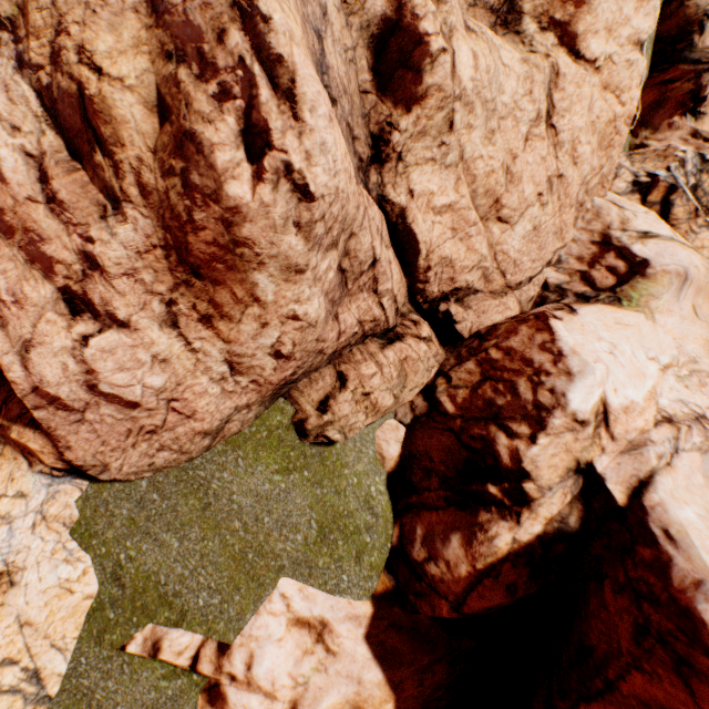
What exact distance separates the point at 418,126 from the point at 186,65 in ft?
10.3

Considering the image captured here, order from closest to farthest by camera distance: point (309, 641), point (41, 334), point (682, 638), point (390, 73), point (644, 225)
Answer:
point (682, 638), point (41, 334), point (390, 73), point (309, 641), point (644, 225)

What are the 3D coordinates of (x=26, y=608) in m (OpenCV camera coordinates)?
(-4.99, 3.86, 5.38)

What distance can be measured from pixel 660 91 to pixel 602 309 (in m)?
7.38

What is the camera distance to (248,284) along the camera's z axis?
4.53 meters

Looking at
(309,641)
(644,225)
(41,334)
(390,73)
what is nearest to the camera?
(41,334)

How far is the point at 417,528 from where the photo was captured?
6.06m

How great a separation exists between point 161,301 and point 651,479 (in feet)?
24.1

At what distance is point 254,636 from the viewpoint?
18.4 feet

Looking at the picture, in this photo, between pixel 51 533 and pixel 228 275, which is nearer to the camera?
pixel 228 275

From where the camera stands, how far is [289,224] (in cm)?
414

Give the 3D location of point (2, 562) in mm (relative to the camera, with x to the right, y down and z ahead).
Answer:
(-5426, 3204, 5469)

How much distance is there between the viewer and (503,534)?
5.40 metres

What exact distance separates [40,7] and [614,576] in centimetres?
971

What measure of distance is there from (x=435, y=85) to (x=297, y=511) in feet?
22.5

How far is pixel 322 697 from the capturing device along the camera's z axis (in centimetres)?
550

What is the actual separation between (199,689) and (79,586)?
253 centimetres

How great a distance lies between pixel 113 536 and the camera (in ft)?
19.3

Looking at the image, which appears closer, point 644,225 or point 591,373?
point 591,373

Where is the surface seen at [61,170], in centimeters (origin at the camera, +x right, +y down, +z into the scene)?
(-349, -220, 422)

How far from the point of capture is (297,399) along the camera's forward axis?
6188 millimetres

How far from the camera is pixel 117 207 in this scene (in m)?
4.32

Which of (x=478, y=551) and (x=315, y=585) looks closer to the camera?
(x=478, y=551)
